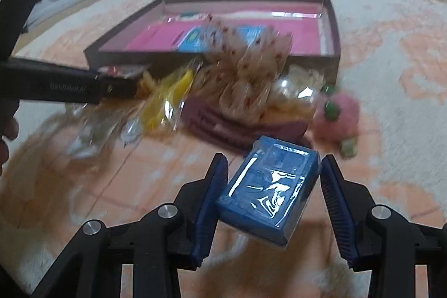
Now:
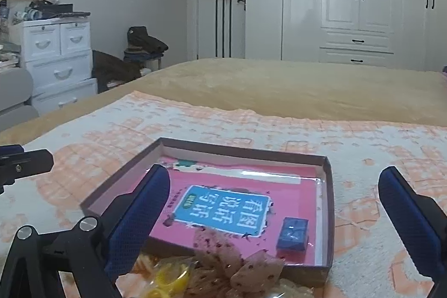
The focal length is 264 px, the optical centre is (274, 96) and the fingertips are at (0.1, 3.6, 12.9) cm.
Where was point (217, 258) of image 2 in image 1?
[223, 47]
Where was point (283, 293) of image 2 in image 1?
[292, 76]
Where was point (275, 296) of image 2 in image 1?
[284, 80]
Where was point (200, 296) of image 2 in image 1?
[205, 97]
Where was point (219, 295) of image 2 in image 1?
[225, 91]
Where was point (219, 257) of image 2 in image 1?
[224, 46]
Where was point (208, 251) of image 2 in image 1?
[214, 44]
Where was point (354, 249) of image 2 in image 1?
[361, 63]
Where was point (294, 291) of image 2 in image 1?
[304, 73]
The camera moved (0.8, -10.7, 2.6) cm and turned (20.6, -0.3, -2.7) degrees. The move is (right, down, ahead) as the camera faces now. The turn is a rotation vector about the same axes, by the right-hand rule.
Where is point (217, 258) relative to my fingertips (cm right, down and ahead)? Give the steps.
In image 1: (223, 47)
Lens distortion: too large to triangulate
Depth by eye ≈ 19.9 cm
Right of the camera ≈ -5.0 cm
Down from the camera ≈ 14.4 cm
Offset = (right, down, depth) - fingertips = (-5.0, 14.4, 19.9) - (0.1, 3.6, 12.9) = (-5.1, 10.8, 7.0) cm
Between the fingers? no
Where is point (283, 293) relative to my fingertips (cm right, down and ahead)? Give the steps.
In image 1: (292, 76)
Lens distortion: too large to triangulate
Depth by eye ≈ 18.0 cm
Right of the camera ≈ 0.8 cm
Down from the camera ≈ 17.0 cm
Offset = (right, down, depth) - fingertips = (0.8, 17.0, 18.0) - (0.1, 3.6, 12.9) = (0.7, 13.4, 5.1) cm
Between the fingers? no
